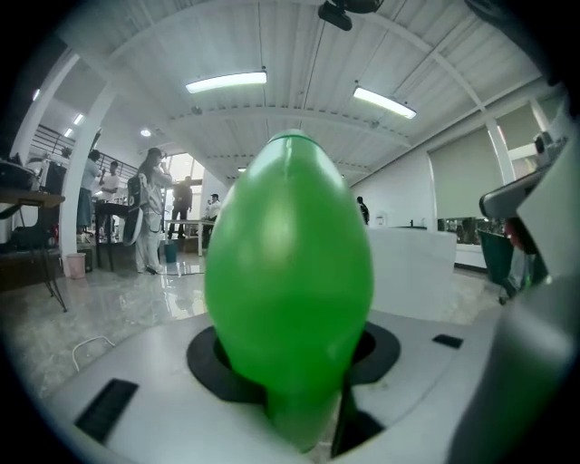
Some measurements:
Q: please estimate depth for the bottle @ <290, 281>
Measure in centimeters.
A: Looks like 7 cm.
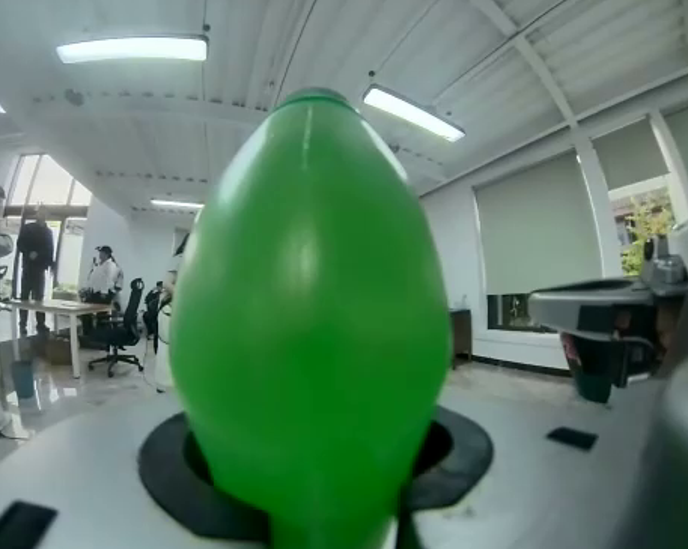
Q: please estimate depth for the green rounded plastic cleaner bottle @ <310, 355>
Measure in centimeters.
A: Looks like 7 cm.
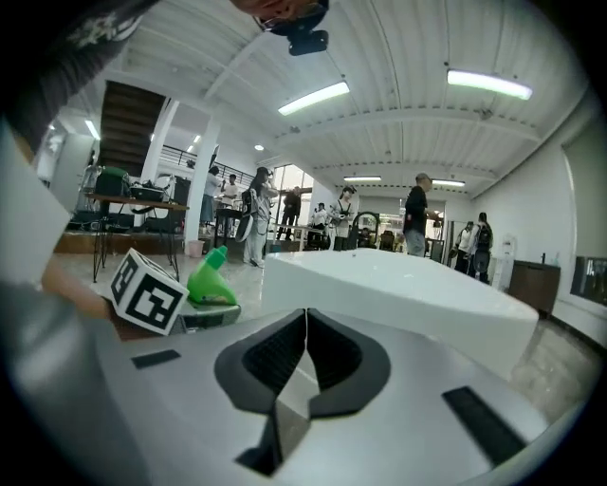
Q: please estimate depth for the spot at <330, 121>
Measure in centimeters.
A: Looks like 248 cm.
